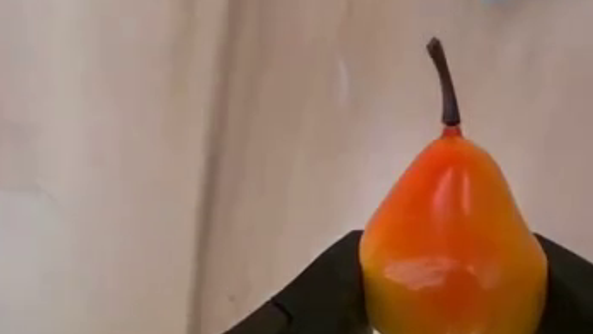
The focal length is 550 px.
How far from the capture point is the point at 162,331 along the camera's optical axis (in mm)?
185

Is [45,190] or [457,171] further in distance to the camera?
[45,190]

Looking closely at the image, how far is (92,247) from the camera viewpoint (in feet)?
0.586

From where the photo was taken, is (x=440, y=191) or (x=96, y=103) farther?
(x=96, y=103)

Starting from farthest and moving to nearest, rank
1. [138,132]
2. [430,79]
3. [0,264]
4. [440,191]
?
1. [0,264]
2. [138,132]
3. [430,79]
4. [440,191]

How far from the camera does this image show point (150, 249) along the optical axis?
176 mm

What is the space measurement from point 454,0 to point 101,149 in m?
0.106

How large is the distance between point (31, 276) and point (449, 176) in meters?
0.151

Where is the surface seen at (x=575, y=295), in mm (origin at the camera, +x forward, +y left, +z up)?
(71, -39, -18)

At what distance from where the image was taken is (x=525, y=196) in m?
0.150

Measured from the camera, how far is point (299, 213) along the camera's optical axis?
0.164m

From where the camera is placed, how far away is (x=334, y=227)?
0.536 feet

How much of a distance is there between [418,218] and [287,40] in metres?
0.084

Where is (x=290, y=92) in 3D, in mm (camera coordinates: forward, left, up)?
(152, 1, 20)

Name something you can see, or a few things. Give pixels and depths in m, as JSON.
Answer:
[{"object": "small orange pear", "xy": [454, 258], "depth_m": 0.073}]

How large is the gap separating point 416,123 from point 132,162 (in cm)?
8.2

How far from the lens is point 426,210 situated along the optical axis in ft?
0.254

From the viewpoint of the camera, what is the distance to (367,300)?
0.274ft
